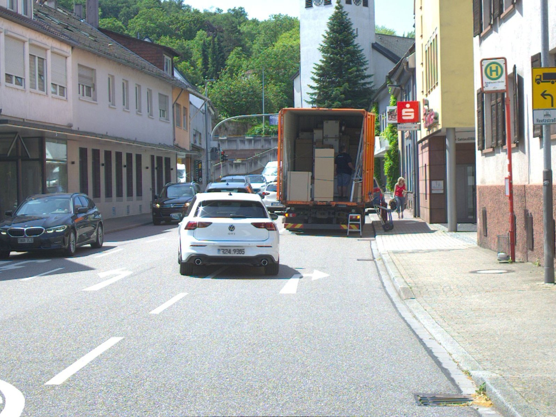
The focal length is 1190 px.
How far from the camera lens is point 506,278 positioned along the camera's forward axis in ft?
60.4

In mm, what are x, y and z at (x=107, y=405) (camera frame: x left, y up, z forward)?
(1214, -1391, 8469)

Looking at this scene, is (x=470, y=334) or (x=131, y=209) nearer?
(x=470, y=334)

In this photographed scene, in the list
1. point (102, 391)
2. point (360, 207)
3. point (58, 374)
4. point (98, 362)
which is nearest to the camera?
point (102, 391)

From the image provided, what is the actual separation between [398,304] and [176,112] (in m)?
48.0

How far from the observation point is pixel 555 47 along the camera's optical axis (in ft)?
64.0

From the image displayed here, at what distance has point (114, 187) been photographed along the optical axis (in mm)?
49575

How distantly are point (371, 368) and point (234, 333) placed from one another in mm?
2835

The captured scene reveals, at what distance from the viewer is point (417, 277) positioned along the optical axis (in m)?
19.2

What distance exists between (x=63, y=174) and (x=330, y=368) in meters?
33.1

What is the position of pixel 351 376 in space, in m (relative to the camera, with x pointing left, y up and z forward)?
(-0.61, -1.38, 9.85)

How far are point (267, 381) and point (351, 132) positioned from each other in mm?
32877

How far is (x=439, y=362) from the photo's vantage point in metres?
10.6

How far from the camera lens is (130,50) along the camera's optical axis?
5879cm

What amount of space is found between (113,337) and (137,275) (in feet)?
27.8

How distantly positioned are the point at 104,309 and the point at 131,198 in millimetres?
37605

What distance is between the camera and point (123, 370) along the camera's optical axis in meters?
10.0

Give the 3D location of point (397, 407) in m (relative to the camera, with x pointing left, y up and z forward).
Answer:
(-0.85, -1.41, 8.50)

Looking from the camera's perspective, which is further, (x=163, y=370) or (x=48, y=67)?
(x=48, y=67)

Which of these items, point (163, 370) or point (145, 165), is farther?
point (145, 165)

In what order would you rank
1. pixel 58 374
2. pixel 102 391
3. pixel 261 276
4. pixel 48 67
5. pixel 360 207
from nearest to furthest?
pixel 102 391, pixel 58 374, pixel 261 276, pixel 360 207, pixel 48 67

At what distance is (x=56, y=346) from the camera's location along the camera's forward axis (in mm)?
11461

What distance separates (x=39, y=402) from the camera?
842cm
